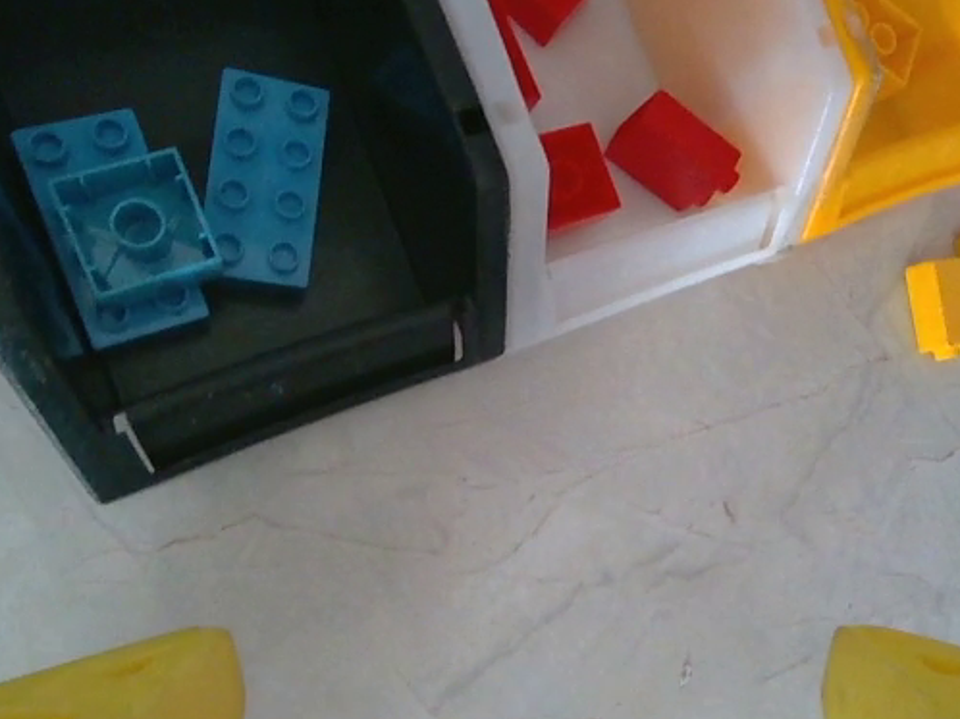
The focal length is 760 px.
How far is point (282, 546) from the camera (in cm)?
23.6
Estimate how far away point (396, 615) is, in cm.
24.5
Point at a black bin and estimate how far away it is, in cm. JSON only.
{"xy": [68, 16], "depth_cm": 23.0}
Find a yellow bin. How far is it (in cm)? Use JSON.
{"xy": [955, 60], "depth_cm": 31.4}
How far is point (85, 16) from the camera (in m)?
0.23
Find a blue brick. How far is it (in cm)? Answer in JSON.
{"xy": [261, 203], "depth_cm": 22.4}
